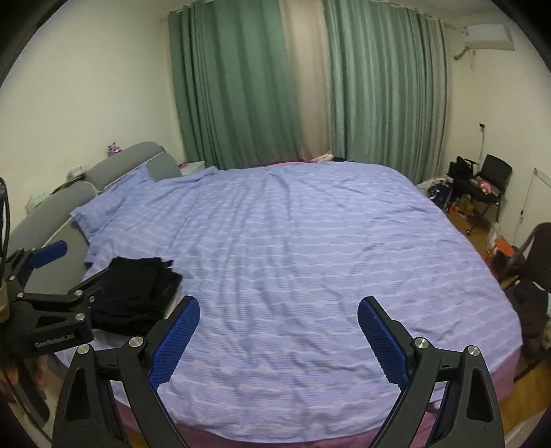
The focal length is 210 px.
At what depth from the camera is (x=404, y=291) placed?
1.909ft

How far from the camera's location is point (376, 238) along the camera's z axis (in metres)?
0.807

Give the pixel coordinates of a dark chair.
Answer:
[537, 255]

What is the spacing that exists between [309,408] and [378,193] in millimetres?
1147

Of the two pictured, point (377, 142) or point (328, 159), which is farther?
point (377, 142)

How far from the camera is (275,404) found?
374 mm

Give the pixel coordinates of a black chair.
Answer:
[497,168]

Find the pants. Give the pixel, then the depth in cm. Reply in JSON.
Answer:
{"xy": [138, 289], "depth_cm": 55.7}

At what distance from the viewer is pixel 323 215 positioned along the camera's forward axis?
0.976 m

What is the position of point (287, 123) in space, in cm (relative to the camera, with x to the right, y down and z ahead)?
(10.5, -127.4, 216.5)

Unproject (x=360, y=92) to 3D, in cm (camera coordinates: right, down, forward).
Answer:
(90.5, -158.6, 181.8)

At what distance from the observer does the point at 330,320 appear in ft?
1.775

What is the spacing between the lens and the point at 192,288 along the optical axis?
68.7 cm

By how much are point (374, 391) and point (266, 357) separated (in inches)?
11.42

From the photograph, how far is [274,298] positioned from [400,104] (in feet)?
8.246

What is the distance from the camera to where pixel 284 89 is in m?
1.918

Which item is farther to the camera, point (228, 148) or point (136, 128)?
point (228, 148)

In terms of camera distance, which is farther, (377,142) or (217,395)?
(377,142)

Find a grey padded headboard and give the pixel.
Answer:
[45,221]

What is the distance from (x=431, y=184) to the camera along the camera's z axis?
2.032 metres

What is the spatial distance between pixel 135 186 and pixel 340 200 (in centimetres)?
133.1
